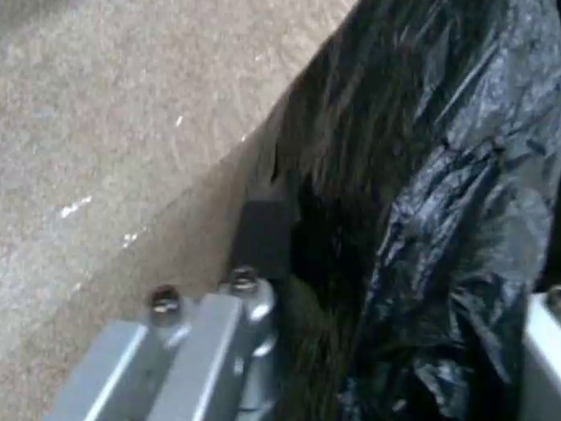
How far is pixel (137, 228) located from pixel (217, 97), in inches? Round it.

4

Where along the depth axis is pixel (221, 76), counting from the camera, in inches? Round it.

14

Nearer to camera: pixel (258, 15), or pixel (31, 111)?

pixel (31, 111)

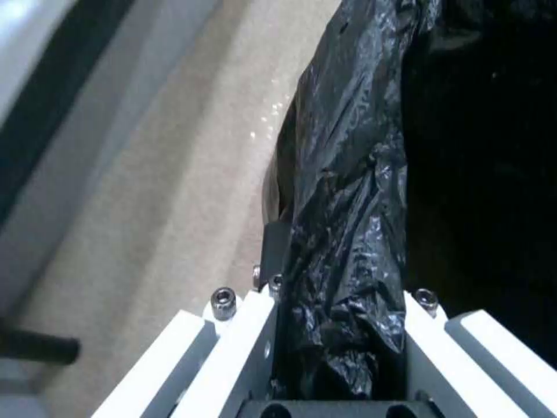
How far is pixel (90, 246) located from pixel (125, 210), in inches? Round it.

3

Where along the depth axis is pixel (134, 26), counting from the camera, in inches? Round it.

18

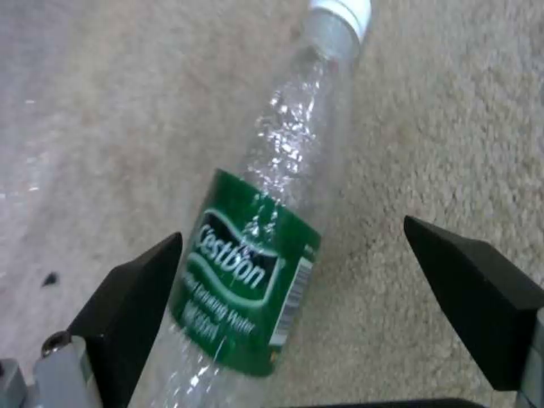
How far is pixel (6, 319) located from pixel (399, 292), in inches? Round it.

10

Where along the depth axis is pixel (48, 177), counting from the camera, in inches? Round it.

7

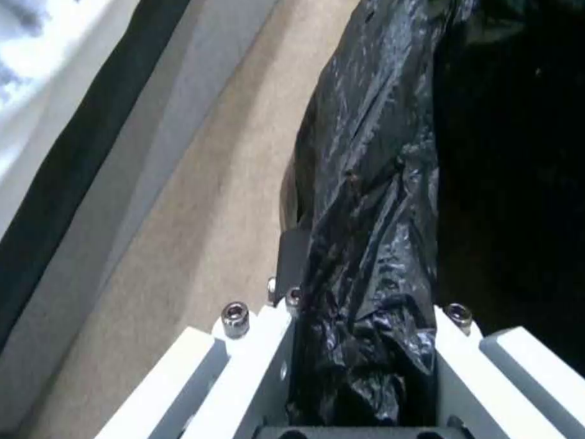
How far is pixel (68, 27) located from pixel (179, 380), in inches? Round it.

9

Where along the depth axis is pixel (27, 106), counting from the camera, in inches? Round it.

8

